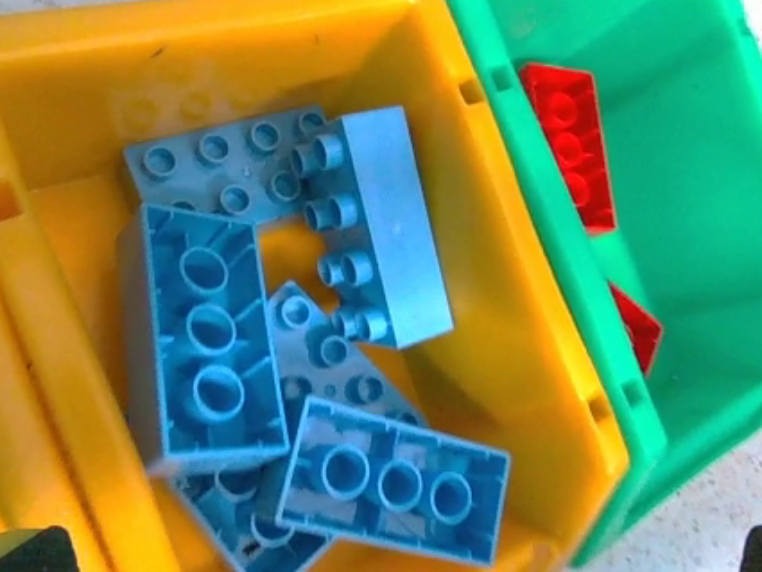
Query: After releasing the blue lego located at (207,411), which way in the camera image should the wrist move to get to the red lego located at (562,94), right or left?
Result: Right.
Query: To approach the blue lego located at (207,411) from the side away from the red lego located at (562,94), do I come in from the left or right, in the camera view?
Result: Left.
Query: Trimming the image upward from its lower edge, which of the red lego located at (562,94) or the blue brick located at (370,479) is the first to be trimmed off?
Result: The blue brick.
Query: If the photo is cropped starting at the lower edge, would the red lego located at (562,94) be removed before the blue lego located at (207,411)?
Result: No.
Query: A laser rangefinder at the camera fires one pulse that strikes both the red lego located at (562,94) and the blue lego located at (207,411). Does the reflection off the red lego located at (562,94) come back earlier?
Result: No.
